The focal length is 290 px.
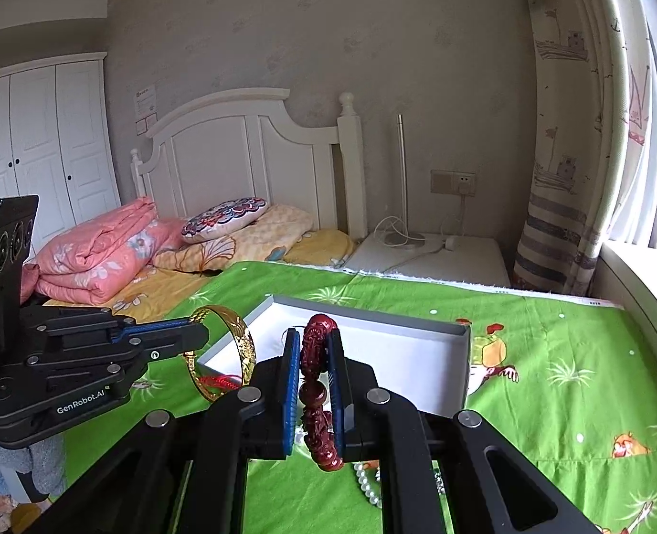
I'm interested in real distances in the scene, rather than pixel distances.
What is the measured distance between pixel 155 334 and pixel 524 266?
88.2 centimetres

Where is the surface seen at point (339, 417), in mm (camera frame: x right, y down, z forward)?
(3, 38, 68)

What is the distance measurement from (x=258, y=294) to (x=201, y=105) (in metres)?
1.208

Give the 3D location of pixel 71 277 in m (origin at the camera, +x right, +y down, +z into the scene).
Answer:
(-0.998, 0.043, 0.822)

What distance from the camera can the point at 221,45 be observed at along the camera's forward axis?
1.076 meters

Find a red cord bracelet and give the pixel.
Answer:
[219, 383]

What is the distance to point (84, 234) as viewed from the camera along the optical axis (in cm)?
88.9

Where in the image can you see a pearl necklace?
[365,479]

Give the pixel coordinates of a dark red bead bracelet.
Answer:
(318, 395)

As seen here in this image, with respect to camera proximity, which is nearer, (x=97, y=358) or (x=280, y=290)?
(x=97, y=358)

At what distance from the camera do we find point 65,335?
12.3cm

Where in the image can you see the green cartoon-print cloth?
(572, 371)

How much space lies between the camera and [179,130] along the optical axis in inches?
52.19

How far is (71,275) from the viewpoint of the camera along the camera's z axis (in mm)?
820

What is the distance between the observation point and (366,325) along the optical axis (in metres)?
0.390

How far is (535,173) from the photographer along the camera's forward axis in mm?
662

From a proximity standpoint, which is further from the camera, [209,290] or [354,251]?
[354,251]

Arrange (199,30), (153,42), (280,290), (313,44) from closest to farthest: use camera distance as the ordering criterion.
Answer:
(280,290), (313,44), (199,30), (153,42)

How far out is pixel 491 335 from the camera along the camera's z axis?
0.349 metres

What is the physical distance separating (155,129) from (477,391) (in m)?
1.883

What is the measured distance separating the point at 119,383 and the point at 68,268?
3.779 feet
